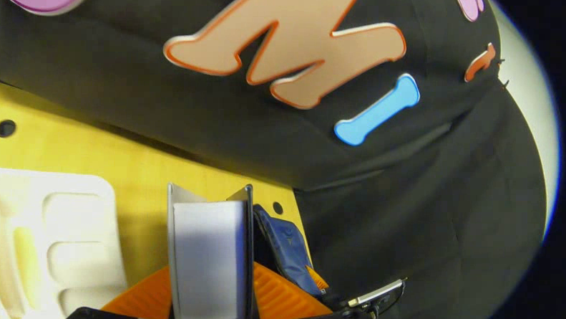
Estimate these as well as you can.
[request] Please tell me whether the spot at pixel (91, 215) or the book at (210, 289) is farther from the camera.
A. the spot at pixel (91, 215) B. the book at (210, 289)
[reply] A.
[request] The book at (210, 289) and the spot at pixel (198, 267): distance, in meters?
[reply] 0.014 meters.
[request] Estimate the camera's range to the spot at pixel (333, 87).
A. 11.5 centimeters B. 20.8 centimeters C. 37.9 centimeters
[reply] C.
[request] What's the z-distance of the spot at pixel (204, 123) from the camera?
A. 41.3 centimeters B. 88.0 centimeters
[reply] A.
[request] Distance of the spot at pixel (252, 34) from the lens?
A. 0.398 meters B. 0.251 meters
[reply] B.
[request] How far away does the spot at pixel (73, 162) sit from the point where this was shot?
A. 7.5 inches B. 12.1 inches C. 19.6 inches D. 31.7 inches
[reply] B.
